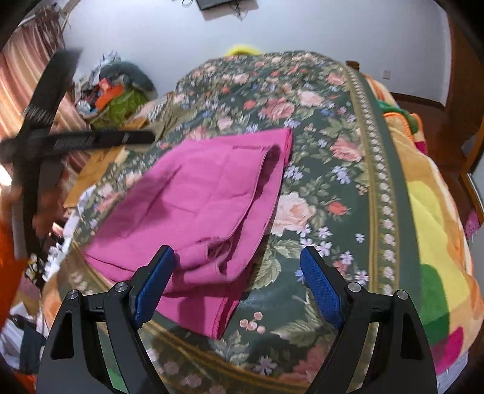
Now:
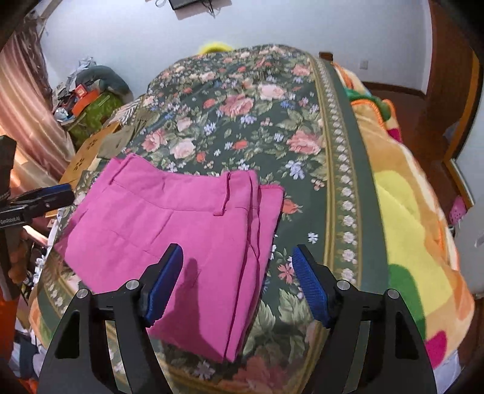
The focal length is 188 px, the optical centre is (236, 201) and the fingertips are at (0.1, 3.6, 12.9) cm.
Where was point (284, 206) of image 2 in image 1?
[334, 207]
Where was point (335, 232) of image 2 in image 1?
[378, 234]
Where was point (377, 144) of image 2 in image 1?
[408, 155]
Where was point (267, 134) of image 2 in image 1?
[311, 139]
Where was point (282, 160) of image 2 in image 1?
[328, 165]
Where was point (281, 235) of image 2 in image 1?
[335, 234]
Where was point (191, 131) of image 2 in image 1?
[233, 131]
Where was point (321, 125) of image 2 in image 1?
[359, 134]
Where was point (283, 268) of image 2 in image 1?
[337, 264]
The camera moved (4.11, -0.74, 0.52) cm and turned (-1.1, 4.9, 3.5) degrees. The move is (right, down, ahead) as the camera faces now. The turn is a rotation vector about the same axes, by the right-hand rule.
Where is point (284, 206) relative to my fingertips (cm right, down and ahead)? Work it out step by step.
Same point in image 1: (334, 207)
Lens distortion: too large to triangulate
Depth by eye ≈ 18.1 cm
Right of the camera ≈ 4.8 cm
Down from the camera ≈ 0.5 cm
Offset = (right, down, depth) - fingertips = (4.8, 0.5, 18.1) - (0.1, 3.6, 12.9) = (4.7, -3.1, 5.2) cm
If I closed now, would that point be between the fingertips? no
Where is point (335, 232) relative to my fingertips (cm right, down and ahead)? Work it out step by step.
Same point in image 1: (378, 234)
Lens distortion: too large to triangulate
Depth by eye ≈ 15.8 cm
Right of the camera ≈ 9.4 cm
Down from the camera ≈ 3.0 cm
Offset = (right, down, depth) - fingertips = (9.4, 3.0, 15.8) - (0.1, 3.6, 12.9) = (9.3, -0.6, 2.9) cm
If I closed now, would that point be between the fingertips? no
